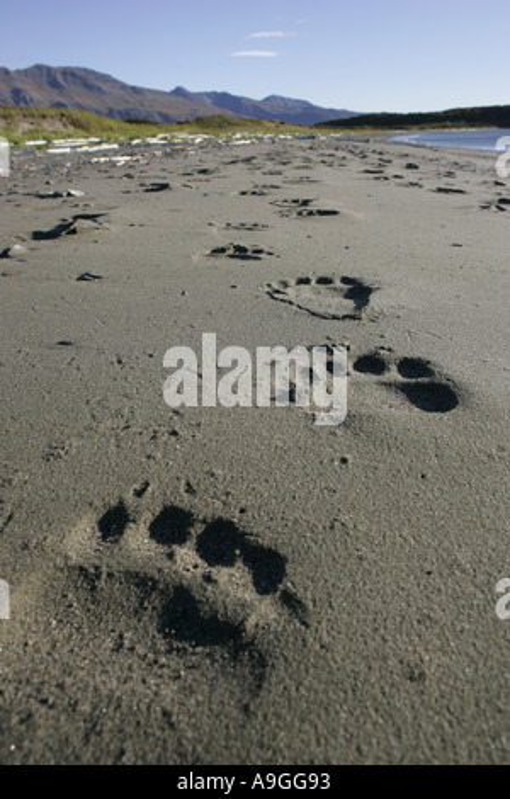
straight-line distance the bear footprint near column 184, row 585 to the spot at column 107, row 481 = 4.2 inches.
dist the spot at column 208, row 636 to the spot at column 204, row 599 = 1.0 inches.
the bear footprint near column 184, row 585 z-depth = 17.9 inches.
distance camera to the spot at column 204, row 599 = 17.7 inches.
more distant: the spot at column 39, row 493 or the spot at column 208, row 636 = The spot at column 39, row 493.
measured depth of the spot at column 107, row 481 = 20.2 inches.
